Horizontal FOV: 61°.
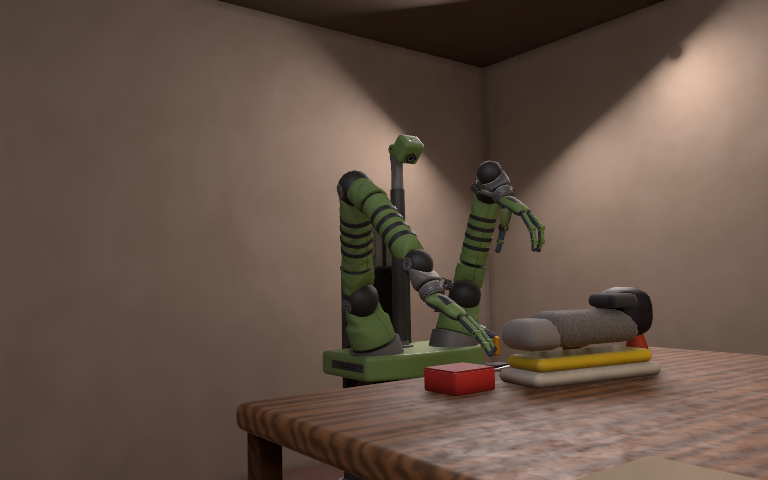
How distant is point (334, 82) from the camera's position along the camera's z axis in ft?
12.32

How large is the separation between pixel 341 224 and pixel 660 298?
7.260 feet

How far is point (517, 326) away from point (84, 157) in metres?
2.23

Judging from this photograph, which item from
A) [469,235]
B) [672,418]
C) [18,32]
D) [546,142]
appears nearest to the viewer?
[672,418]

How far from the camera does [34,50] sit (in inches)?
110.91

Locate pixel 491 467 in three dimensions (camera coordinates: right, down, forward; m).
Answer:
(0.148, 0.313, 0.895)

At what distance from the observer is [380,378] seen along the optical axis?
6.676ft

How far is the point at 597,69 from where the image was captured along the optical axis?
3779 millimetres

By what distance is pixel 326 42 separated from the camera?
12.268 feet

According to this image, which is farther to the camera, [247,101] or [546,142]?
[546,142]

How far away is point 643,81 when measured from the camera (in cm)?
354.5

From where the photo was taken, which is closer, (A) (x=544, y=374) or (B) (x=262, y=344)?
(A) (x=544, y=374)

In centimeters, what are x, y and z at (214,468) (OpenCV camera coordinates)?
(-83.3, 112.3, 319.1)

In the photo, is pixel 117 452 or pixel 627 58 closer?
pixel 117 452

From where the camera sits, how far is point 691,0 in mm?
3339

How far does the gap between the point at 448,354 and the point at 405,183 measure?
200.9 centimetres

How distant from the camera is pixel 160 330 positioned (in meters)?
3.07

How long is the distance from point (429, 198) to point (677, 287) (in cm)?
154.4

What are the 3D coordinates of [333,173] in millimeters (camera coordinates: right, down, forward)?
(-289, -380, 3715)

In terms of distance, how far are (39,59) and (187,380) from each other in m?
1.59

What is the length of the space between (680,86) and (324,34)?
1.96 metres

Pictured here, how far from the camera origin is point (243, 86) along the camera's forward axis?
11.177 ft

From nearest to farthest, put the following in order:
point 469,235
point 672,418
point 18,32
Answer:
point 672,418
point 469,235
point 18,32
